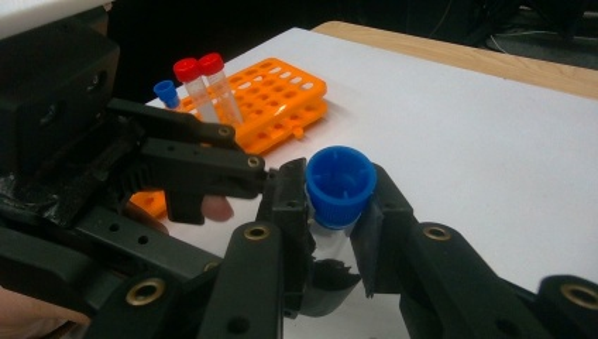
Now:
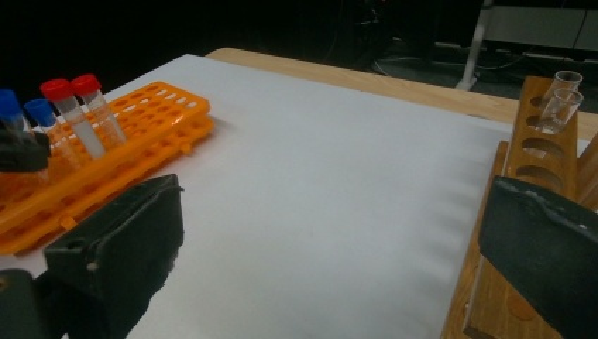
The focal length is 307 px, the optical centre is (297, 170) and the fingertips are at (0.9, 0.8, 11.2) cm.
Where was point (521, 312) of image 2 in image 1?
out of view
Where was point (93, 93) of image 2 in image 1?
[219, 72]
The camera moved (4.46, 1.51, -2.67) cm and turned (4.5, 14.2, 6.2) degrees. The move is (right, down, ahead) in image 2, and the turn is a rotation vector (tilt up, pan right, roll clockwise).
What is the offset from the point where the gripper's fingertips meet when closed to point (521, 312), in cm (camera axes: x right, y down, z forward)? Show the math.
Same point in image 1: out of view, so can't triangulate
Estimated depth ≈ 12.4 cm
Right of the camera = (x - centre x) * depth / focal length = (521 - 297) * 12.4 / 307 = 9.0 cm
Down from the camera = (y - centre y) * depth / focal length = (312 - 170) * 12.4 / 307 = 5.7 cm
Offset = (right, down, depth) - fingertips = (9.0, 5.7, 12.4) - (0.9, 0.8, 11.2) = (8.1, 4.9, 1.2) cm
Between the fingers? no
